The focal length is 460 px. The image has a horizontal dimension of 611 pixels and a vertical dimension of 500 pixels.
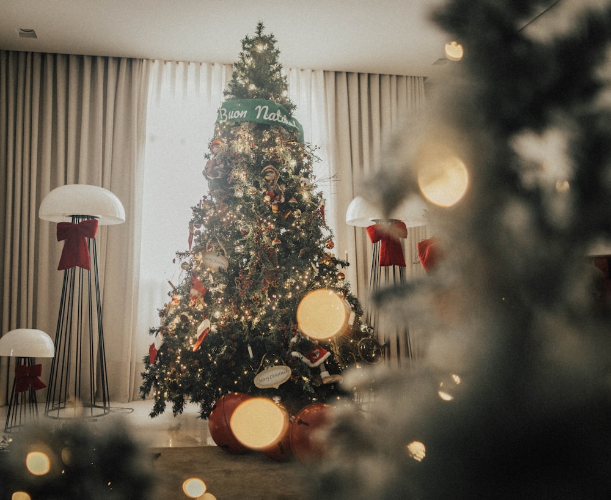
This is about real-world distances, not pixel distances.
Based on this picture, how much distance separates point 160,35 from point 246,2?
0.88 meters

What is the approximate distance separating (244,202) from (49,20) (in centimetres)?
226

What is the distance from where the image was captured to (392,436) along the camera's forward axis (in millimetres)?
285

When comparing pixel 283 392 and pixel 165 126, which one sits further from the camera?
pixel 165 126

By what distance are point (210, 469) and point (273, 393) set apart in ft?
1.62

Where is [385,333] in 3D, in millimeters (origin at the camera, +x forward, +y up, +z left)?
(335, -60, -58)

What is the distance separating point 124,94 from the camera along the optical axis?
412 cm

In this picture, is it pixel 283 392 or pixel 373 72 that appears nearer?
pixel 283 392

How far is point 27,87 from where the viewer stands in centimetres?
393

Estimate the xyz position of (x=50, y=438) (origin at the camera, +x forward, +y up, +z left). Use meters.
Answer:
(0.46, -0.19, 0.25)

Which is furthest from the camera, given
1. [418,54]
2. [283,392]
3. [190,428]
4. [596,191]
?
[418,54]

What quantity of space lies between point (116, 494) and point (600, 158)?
1.59 feet

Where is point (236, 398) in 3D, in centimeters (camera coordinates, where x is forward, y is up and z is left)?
(217, -70, 33)

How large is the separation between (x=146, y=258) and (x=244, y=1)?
7.23ft

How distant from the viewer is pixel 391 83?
15.1 ft

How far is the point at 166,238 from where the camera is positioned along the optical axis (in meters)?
4.07

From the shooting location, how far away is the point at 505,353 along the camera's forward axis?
0.25 m

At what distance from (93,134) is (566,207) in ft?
14.5

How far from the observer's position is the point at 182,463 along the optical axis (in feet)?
6.90

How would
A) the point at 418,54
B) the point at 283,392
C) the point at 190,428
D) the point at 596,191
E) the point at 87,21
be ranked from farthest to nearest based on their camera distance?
the point at 418,54
the point at 87,21
the point at 190,428
the point at 283,392
the point at 596,191

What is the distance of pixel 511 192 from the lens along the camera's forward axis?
0.26m

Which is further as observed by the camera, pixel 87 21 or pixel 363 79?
pixel 363 79

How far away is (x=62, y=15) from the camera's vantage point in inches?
134
